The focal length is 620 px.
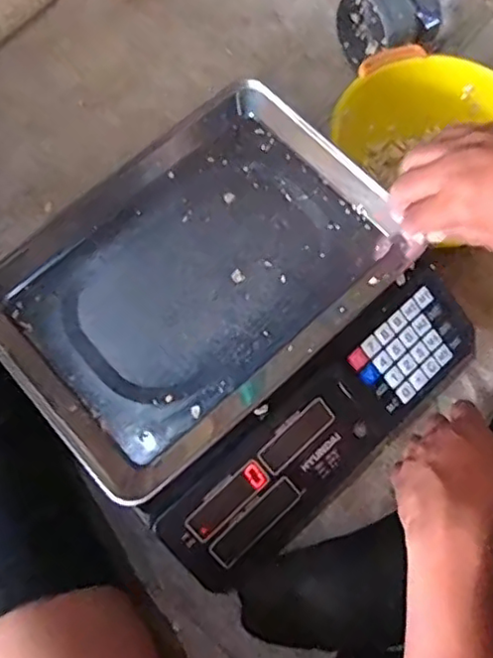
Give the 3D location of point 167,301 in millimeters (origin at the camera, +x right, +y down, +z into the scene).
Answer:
(-66, -24, 540)

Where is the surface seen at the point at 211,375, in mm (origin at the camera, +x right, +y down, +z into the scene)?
(-26, 38, 511)

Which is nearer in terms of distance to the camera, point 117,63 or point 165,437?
point 165,437

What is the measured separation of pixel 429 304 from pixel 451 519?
0.721 ft

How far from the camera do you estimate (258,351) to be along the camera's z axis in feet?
1.683

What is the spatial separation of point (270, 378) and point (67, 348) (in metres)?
0.168

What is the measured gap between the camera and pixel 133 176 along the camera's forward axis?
581mm

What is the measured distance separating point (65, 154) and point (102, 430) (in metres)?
0.362

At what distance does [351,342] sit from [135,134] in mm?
361

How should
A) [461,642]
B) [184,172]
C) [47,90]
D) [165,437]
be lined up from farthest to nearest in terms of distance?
[47,90] > [184,172] > [165,437] > [461,642]

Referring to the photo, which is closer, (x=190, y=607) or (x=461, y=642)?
(x=461, y=642)

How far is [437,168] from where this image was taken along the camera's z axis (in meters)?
0.453

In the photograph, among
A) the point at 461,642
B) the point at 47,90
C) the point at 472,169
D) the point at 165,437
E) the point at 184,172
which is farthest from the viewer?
the point at 47,90

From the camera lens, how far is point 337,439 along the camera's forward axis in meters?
0.537

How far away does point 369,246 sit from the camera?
53.8 cm

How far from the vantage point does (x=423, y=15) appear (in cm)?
69.4

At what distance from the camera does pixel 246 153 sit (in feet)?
1.904

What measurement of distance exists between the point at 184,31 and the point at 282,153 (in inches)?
12.21

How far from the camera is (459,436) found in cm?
46.0

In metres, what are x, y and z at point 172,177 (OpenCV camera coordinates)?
(-0.066, -0.139, 0.578)

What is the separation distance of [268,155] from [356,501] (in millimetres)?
328

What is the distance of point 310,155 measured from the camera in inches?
22.33

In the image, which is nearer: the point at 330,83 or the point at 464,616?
the point at 464,616
